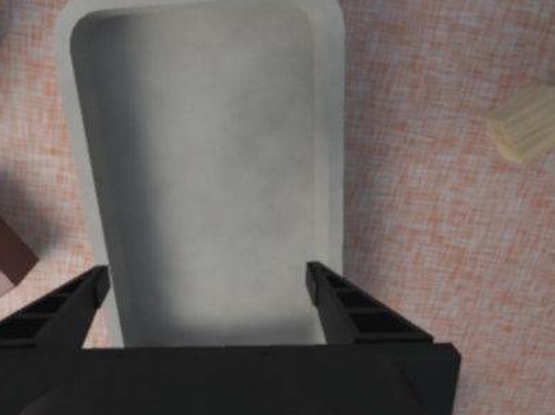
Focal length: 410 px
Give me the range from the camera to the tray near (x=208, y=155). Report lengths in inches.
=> It's 8.1 inches away.
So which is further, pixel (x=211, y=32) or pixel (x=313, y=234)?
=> Pixel (x=313, y=234), by depth.
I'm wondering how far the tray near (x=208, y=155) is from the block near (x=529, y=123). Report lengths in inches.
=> About 6.1 inches, straight-line.
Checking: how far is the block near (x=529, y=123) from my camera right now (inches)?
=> The block near (x=529, y=123) sits about 8.3 inches away.
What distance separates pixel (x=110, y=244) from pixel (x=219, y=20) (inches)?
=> Around 4.7 inches.
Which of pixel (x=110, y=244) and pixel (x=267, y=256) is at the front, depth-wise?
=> Pixel (x=110, y=244) is in front.
